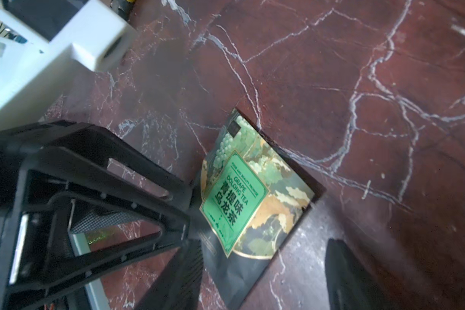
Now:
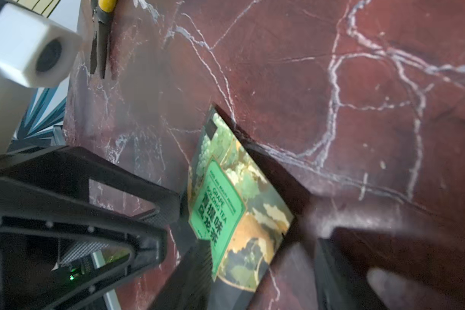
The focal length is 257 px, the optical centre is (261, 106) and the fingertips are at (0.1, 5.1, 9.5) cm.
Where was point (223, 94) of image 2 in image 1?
[251, 102]
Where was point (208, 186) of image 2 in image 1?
[229, 175]
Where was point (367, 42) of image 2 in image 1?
[382, 87]
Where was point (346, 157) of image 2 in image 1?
[355, 167]
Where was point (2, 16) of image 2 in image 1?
[86, 7]
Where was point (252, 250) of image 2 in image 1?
[271, 224]
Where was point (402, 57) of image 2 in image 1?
[406, 103]
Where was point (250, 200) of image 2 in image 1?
[272, 184]
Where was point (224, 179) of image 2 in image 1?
[247, 169]
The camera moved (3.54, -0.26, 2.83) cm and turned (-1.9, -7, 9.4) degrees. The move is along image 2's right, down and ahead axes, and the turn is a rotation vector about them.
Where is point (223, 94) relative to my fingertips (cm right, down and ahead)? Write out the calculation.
In image 1: (251, 102)
Lens distortion: small
Without the rotation = (251, 102) rotated by (1.9, 7, -9.4) degrees = (281, 93)
Shift in x = 281 - 223 = 58 px
Pixels from centre = 281 - 261 = 20 px
Depth = (focal length * move right - pixels from centre * move ahead) / shift = (257 * 3.54 - 20 * 2.83) / 58 = (909.78 - 56.6) / 58 = 853.18 / 58 = 14.7 cm
Right of the camera = (x - centre x) * depth / focal length = (223 - 261) * 14.7 / 257 = -2.2 cm
Down from the camera = (y - centre y) * depth / focal length = (94 - 106) * 14.7 / 257 = -0.7 cm
From the fingertips = (right, down, depth) - fingertips = (-2.2, -0.7, 14.7) - (0.1, 5.1, 9.5) = (-2.3, -5.8, 5.2) cm
If I closed now, would that point be between the fingertips? no
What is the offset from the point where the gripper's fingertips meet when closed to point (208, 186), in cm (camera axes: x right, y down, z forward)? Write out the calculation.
In image 1: (229, 175)
Lens distortion: small
Without the rotation = (229, 175) rotated by (1.9, 7, -9.4) degrees = (271, 167)
Shift in x = 271 - 208 = 63 px
Pixels from centre = 271 - 261 = 10 px
Depth = (focal length * move right - pixels from centre * move ahead) / shift = (257 * 3.54 - 10 * 2.83) / 63 = (909.78 - 28.3) / 63 = 881.48 / 63 = 14.0 cm
Right of the camera: about -2.9 cm
Down from the camera: about 4.1 cm
From the fingertips = (right, down, depth) - fingertips = (-2.9, 4.1, 14.0) - (0.1, 5.1, 9.5) = (-3.0, -1.0, 4.5) cm
If I closed now, would that point be between the fingertips? no
